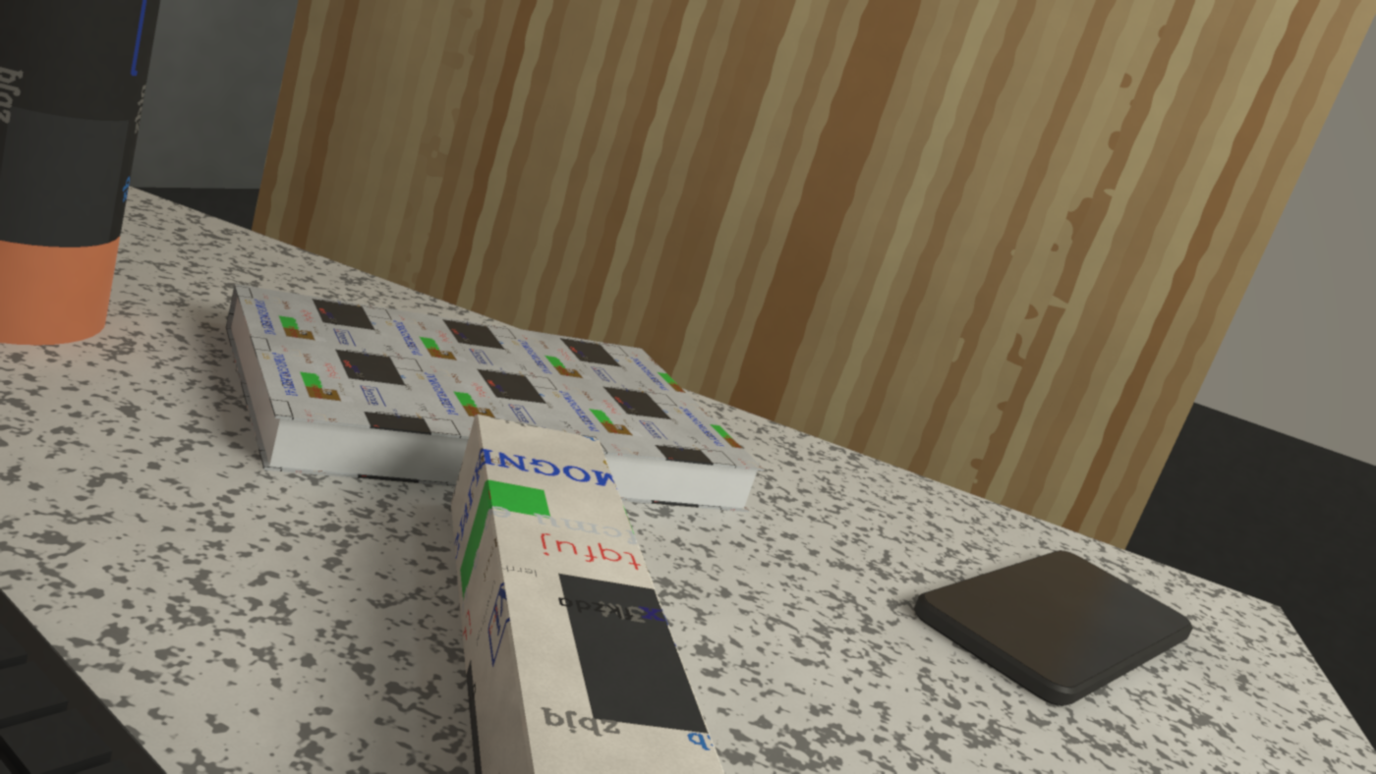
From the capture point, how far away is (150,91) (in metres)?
2.979

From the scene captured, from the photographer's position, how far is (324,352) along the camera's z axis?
1.592 ft

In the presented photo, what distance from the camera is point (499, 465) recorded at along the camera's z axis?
1.291ft

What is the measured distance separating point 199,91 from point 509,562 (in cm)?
313.4

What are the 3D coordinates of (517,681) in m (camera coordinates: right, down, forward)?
(-0.040, 0.069, 0.282)

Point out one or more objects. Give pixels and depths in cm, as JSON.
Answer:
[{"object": "book", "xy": [449, 371], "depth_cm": 50.9}]

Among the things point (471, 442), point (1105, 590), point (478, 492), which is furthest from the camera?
point (1105, 590)

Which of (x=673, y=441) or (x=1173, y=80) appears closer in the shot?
(x=673, y=441)

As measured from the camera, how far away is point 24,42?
41.5 cm

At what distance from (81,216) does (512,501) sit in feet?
0.711

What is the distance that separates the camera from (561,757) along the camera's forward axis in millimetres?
259

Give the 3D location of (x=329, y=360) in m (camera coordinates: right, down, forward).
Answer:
(-0.143, -0.010, 0.478)

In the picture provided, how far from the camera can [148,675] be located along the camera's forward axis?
301 millimetres

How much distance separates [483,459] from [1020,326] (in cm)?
64.4

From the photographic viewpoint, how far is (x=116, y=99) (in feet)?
1.459

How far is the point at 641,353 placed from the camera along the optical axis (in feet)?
2.041

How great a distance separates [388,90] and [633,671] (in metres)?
0.801
